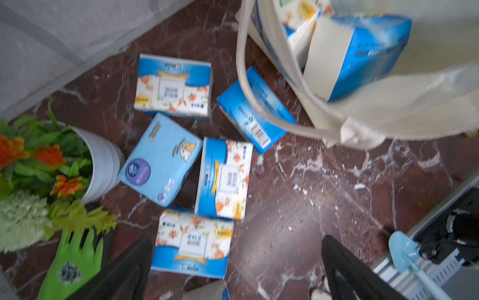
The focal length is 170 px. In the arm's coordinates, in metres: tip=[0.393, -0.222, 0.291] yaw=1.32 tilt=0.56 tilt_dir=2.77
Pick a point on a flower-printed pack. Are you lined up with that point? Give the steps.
Flower-printed pack: pixel (222, 195)
Where the gripper would land: (229, 190)
Error right in the picture ≈ -0.013 m
Error up in the picture ≈ -0.009 m
Picture right, in the arm's axes = (cos(yaw), sin(yaw)) = (cos(1.32), sin(1.32)) = (0.248, 0.969)
Picture up, in the arm's axes = (-sin(yaw), cos(yaw)) = (-0.969, 0.248)
Move = error right × picture right + error up × picture up = -0.013 × (0.248, 0.969) + (-0.009) × (-0.969, 0.248) = (0.005, -0.015) m
New position = tip + move = (0.393, -0.222) + (0.005, -0.015) = (0.398, -0.237) m
Distance to move = √(0.005² + (-0.015)²) = 0.016 m
Lined up (within 0.02 m)? 0.016 < 0.02, so yes
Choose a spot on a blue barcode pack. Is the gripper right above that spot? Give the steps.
Blue barcode pack: pixel (257, 129)
Where the gripper would land: (229, 190)
Error right in the picture ≈ 0.050 m
Error up in the picture ≈ 0.103 m
Picture right, in the arm's axes = (cos(yaw), sin(yaw)) = (cos(1.32), sin(1.32)) = (0.248, 0.969)
Picture up, in the arm's axes = (-sin(yaw), cos(yaw)) = (-0.969, 0.248)
Move = error right × picture right + error up × picture up = 0.050 × (0.248, 0.969) + 0.103 × (-0.969, 0.248) = (-0.087, 0.074) m
New position = tip + move = (0.393, -0.222) + (-0.087, 0.074) = (0.306, -0.148) m
Distance to move = √((-0.087)² + 0.074²) = 0.114 m
Lined up (within 0.02 m)? 0.114 ≥ 0.02, so no
